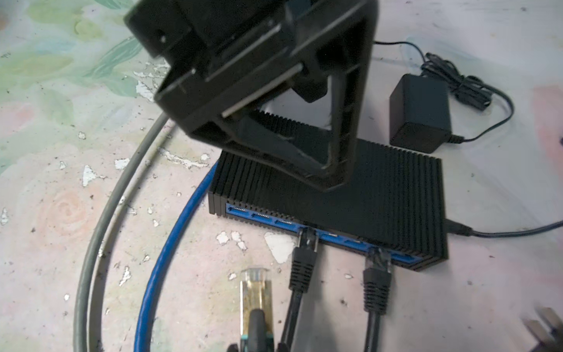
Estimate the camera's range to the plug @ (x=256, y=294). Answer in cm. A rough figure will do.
9 centimetres
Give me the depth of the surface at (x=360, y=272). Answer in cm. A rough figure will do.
17 centimetres
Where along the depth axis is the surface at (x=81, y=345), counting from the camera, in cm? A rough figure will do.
12 centimetres
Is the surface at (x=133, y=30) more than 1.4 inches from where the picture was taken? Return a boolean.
True
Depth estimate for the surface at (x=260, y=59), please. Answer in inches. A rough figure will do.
3 inches
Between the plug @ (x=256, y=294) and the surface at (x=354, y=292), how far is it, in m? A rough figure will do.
0.09 metres
